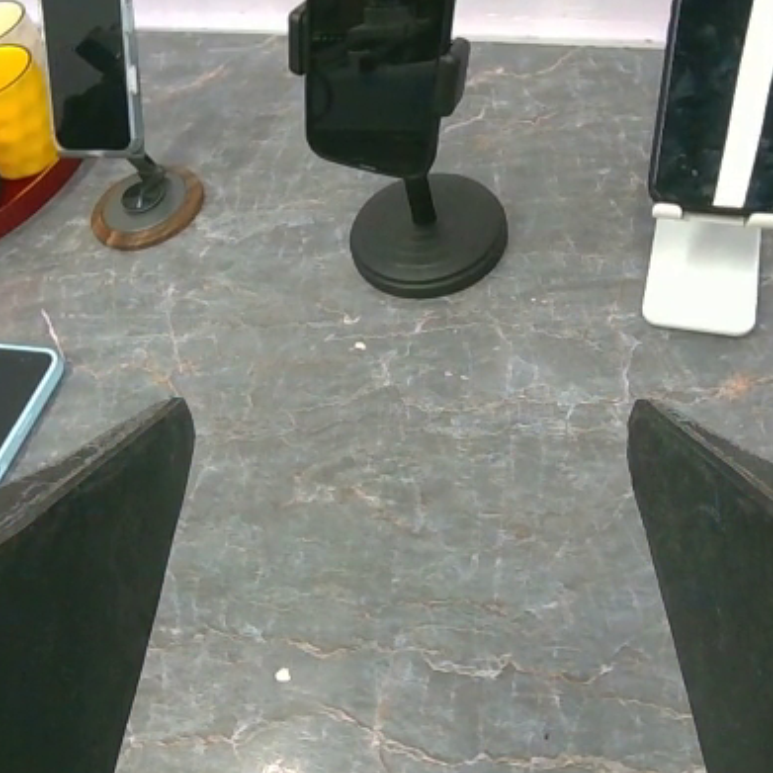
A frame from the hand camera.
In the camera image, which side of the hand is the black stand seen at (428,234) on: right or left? right
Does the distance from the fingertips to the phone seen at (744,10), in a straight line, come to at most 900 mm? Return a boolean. True
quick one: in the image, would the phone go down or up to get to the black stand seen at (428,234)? down
